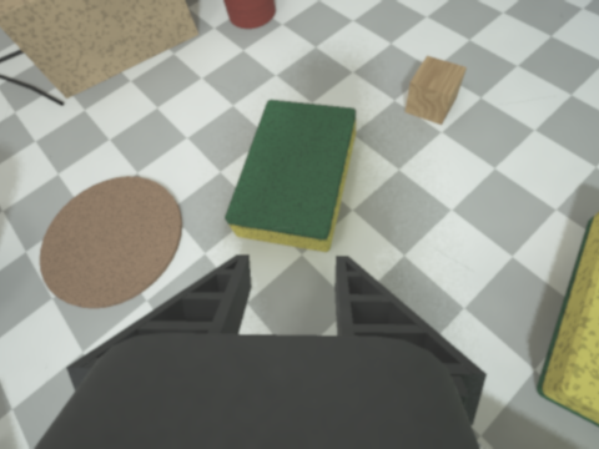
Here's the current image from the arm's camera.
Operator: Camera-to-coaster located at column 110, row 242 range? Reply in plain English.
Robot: 24.6 cm or so.
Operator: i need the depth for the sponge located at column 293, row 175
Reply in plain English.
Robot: 22.6 cm, roughly.
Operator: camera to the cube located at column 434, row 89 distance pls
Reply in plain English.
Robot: Estimated at 23.8 cm.
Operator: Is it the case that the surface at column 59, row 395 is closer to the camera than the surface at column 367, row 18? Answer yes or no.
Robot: yes
